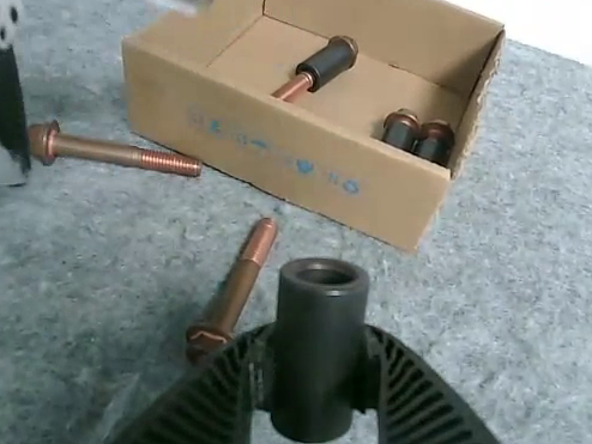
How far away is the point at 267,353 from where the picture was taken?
11.7 centimetres

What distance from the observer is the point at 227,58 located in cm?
32.8

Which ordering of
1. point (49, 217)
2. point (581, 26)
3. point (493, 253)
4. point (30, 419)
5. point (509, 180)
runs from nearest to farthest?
point (30, 419) < point (49, 217) < point (493, 253) < point (509, 180) < point (581, 26)

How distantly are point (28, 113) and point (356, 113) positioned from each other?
16.8cm

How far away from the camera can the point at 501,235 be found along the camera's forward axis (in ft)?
0.876

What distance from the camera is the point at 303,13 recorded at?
0.354 m

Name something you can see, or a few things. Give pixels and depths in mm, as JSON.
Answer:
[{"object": "loose bolt", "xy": [230, 289], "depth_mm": 215}, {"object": "sleeve", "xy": [321, 308], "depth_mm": 112}, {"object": "cardboard box", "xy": [307, 170], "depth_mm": 241}]

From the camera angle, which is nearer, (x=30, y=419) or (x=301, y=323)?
(x=301, y=323)

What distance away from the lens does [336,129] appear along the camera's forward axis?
22.2 cm

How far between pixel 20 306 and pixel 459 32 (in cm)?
27.0

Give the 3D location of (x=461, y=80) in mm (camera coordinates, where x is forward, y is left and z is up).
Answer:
(337, -105, 89)

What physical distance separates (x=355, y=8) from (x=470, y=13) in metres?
0.071

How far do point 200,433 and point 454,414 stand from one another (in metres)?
0.043

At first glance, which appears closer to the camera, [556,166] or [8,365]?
[8,365]

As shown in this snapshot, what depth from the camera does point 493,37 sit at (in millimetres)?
313

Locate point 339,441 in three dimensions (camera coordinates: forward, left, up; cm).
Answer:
(18.9, -1.5, -7.8)

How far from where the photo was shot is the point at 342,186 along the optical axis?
0.239m

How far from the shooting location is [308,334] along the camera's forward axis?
114 millimetres
